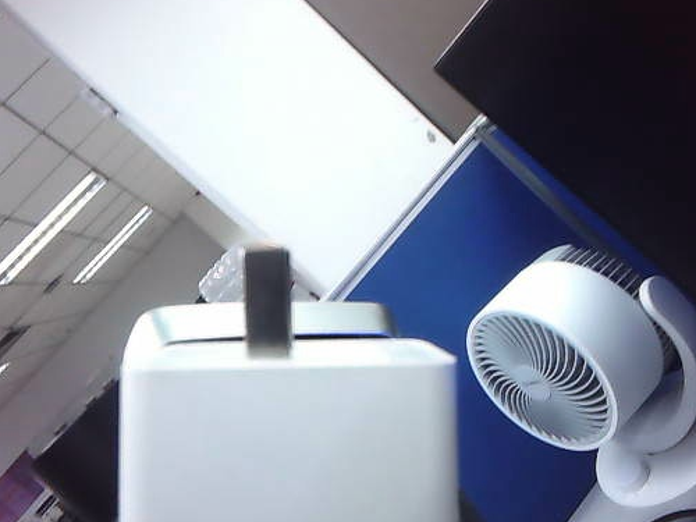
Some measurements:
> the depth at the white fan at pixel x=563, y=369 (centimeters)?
Depth: 63 cm.
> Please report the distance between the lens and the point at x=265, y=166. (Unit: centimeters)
Looks like 165 cm.
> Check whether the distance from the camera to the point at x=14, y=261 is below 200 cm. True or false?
false
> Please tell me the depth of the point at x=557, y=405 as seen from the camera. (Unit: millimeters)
Roughly 660 mm from the viewpoint.
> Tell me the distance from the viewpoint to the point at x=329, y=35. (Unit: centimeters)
I'd say 168 cm.
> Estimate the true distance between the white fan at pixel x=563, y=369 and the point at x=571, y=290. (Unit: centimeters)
The distance is about 8 cm.
